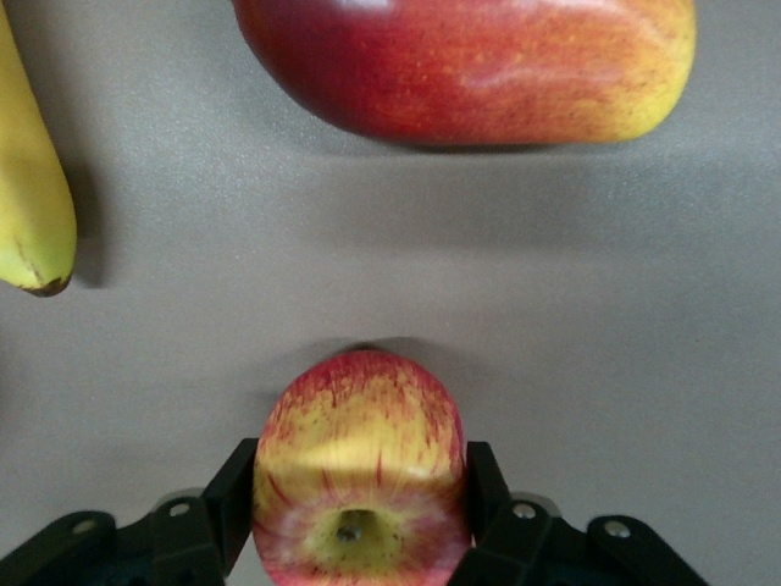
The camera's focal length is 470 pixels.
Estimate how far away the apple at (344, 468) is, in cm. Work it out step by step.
Real span ≈ 5.8 cm
Endpoints: (254, 468), (464, 468)
Span in the image = 464 - 254 = 210 px
Depth = focal length * real span / span in the image = 470 * 5.8 / 210 = 13.0 cm
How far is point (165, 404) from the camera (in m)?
0.18
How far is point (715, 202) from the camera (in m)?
0.16
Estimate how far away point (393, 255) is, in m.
0.17
